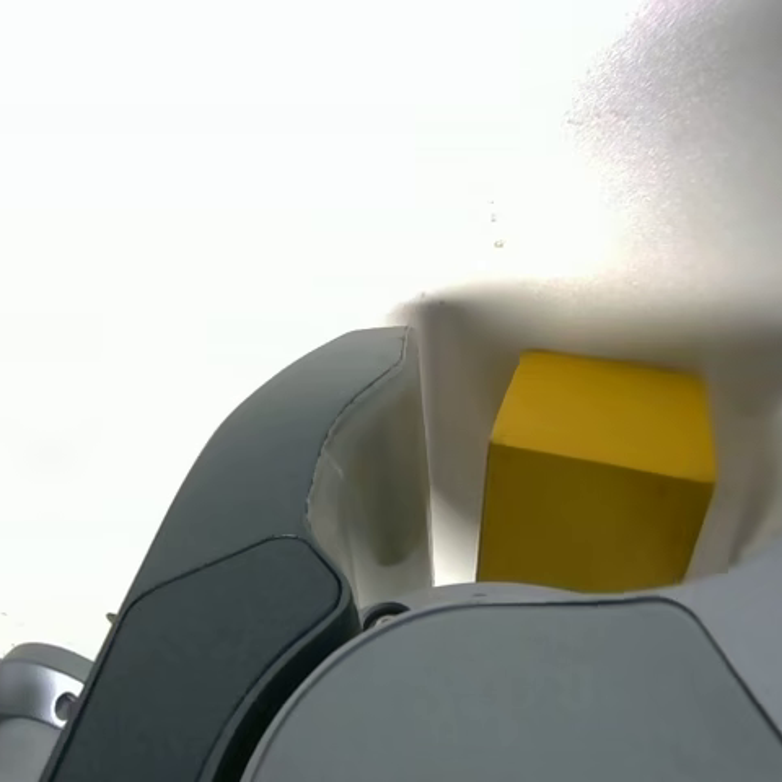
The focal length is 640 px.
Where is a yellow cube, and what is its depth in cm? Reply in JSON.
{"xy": [601, 460], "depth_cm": 11.2}
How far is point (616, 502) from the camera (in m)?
0.114
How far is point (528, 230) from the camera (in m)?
0.135
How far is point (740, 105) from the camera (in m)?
0.112
